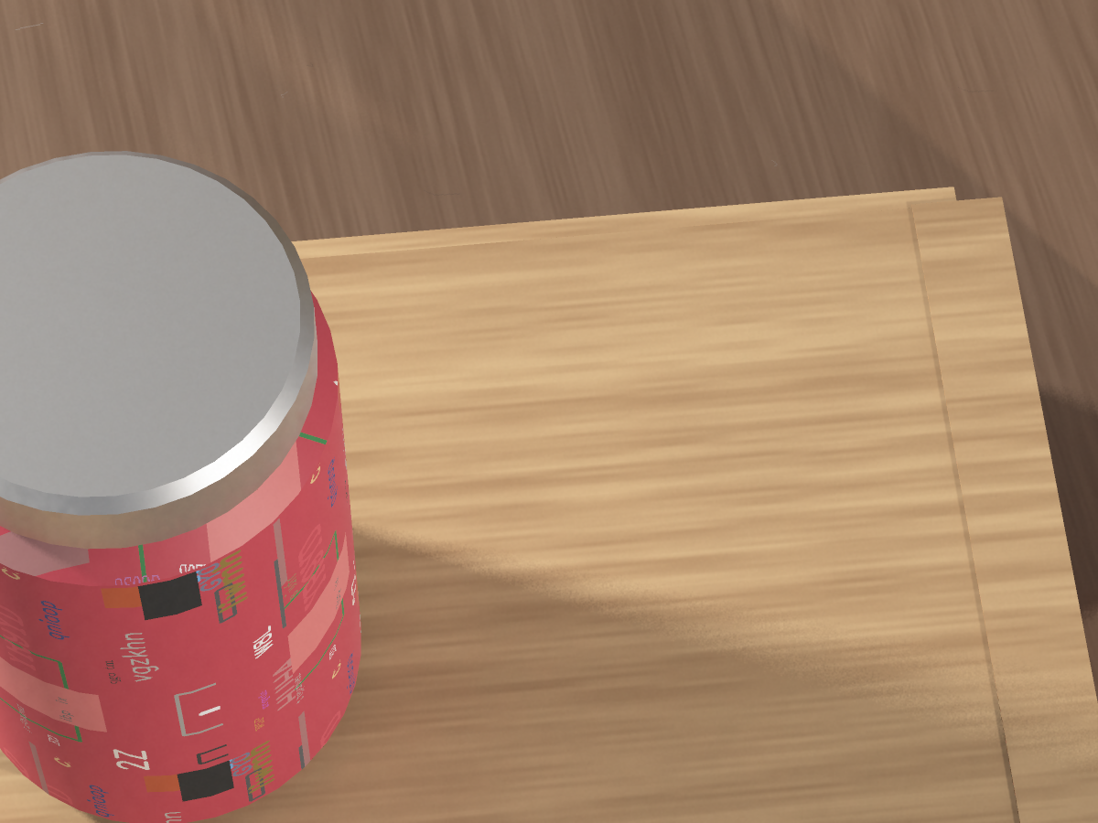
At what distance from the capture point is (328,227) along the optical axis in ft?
3.275

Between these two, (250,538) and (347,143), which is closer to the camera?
(250,538)

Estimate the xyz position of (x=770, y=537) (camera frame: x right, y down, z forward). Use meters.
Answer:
(0.041, 0.023, 0.675)

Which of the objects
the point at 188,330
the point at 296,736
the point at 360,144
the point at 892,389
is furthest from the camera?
the point at 360,144

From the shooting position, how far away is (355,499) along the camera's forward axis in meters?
0.678

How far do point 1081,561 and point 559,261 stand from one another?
0.950 feet

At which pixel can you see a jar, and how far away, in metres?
(166, 493), 0.545 metres

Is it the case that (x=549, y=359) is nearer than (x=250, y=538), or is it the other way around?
(x=250, y=538)

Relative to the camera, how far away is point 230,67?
3.357 ft

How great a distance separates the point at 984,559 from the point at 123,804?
0.163m

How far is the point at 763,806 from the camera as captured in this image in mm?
650

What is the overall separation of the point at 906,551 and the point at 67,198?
0.185 metres

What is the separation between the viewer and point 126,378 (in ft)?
1.814

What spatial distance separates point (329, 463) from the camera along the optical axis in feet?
1.895

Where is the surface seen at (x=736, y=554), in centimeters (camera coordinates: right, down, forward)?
(3.4, 2.6, 67.3)

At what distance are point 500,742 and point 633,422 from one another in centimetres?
7.0

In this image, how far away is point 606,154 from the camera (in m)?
1.010

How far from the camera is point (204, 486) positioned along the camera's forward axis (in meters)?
0.546
